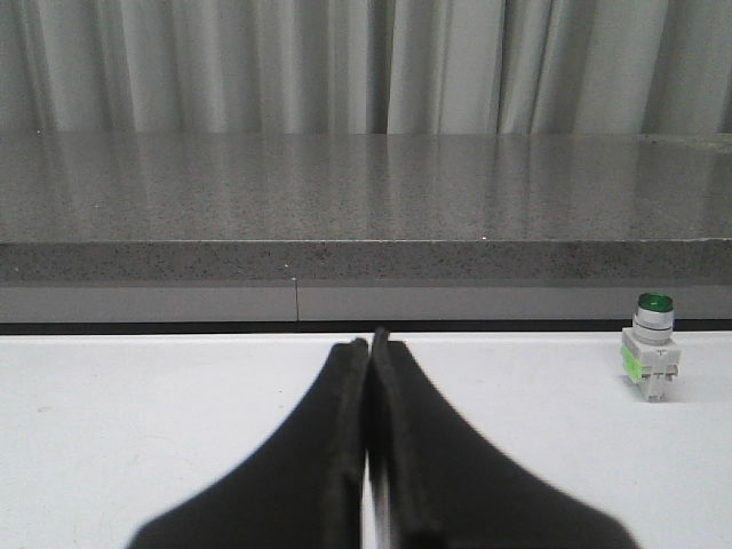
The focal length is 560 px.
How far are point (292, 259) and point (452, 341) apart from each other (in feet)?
0.56

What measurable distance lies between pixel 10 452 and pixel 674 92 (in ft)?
4.20

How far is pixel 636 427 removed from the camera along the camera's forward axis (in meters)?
0.41

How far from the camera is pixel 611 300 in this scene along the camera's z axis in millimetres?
529

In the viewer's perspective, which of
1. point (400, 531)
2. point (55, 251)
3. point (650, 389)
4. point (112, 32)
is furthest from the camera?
point (112, 32)

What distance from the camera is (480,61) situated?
1069mm

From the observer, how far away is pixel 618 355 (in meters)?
0.51

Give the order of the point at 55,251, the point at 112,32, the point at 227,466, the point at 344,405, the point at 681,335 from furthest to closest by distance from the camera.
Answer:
the point at 112,32
the point at 681,335
the point at 55,251
the point at 227,466
the point at 344,405

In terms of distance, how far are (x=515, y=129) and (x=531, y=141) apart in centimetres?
11.2

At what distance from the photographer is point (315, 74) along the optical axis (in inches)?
43.84

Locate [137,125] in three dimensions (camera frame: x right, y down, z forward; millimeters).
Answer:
(-453, -245, 1116)

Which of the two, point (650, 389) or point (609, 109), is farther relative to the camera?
point (609, 109)

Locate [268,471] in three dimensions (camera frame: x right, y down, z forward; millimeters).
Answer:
(-12, 28, 71)

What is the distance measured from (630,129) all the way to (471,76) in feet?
1.17

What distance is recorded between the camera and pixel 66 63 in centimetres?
108.0

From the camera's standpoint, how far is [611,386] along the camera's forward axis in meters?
0.47

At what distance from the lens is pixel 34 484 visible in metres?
0.36

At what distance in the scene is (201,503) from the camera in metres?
0.06

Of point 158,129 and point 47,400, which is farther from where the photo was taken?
point 158,129

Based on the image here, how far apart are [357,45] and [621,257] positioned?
2.379 feet

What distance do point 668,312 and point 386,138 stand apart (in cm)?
70.7

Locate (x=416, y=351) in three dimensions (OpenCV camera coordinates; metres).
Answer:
(0.046, 0.094, 0.513)

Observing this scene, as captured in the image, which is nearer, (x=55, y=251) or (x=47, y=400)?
(x=47, y=400)
